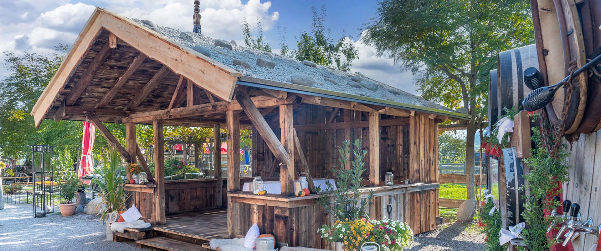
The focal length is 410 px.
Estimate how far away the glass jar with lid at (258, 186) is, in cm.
591.8
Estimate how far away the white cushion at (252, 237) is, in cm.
553.9
